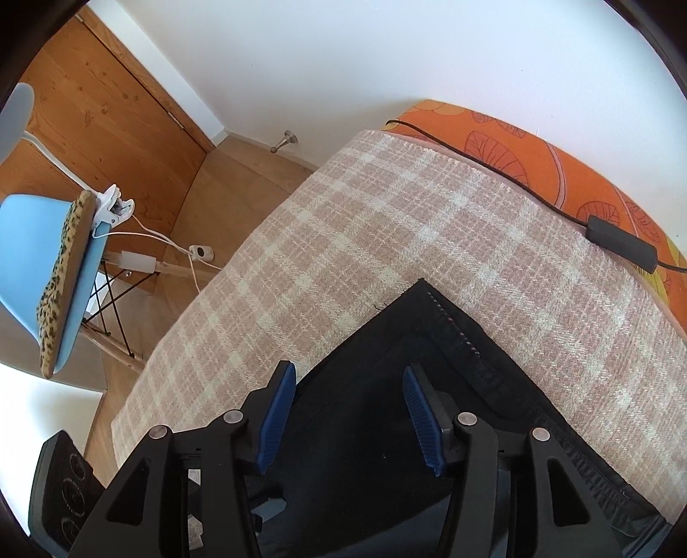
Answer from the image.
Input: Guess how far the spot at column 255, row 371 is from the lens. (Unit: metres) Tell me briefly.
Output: It's roughly 0.177 meters from the lens.
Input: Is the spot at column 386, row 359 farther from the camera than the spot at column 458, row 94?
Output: Nope.
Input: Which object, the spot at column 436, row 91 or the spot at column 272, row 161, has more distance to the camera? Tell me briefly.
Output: It's the spot at column 272, row 161.
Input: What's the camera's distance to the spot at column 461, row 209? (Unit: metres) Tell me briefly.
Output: Depth: 0.168 meters.
